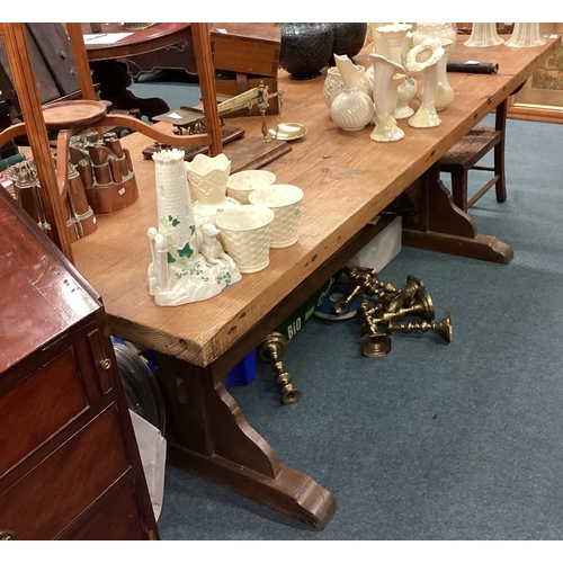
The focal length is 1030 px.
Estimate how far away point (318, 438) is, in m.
2.11
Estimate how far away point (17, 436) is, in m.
1.53
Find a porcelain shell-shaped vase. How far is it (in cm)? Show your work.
Pixel: (430, 80)
Opposite edges: (426, 126), (427, 38)
Apparent span = sqrt((427 - 426)**2 + (126 - 38)**2) = 88 px
True span ~ 19.0 cm
Distance from the camera = focal length * true span / apparent span = 1030 * 19.0 / 88 = 222.4 cm
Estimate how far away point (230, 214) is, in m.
1.79
